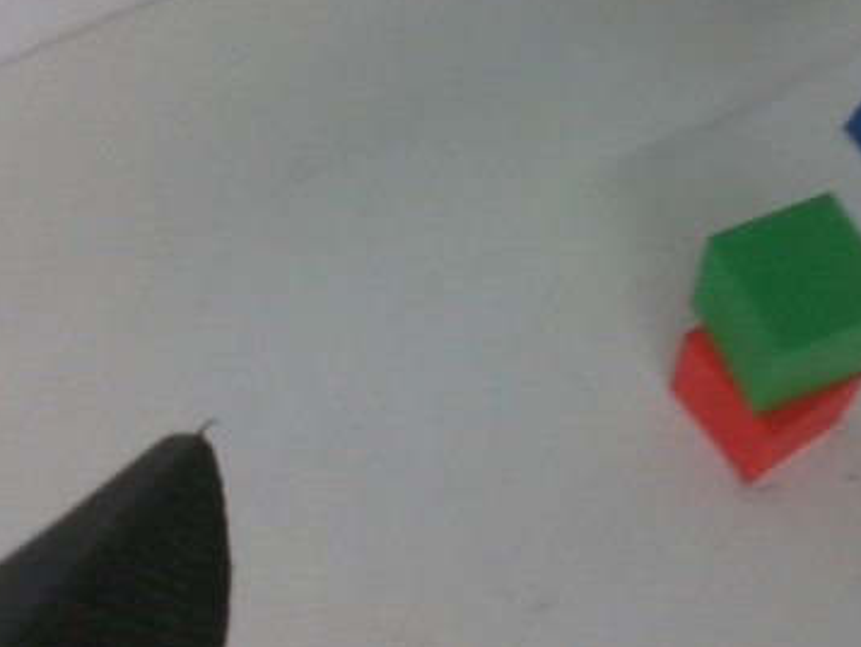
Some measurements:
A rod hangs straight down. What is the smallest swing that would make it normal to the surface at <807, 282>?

4 deg

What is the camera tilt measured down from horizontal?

60 deg

